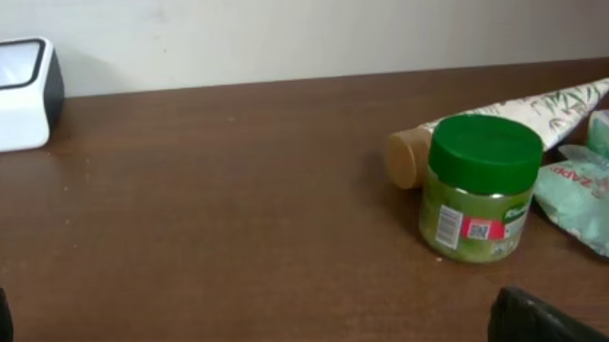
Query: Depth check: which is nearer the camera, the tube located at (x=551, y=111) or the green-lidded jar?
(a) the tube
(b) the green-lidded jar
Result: (b)
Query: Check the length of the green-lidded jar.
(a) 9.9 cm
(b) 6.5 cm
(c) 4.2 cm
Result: (a)
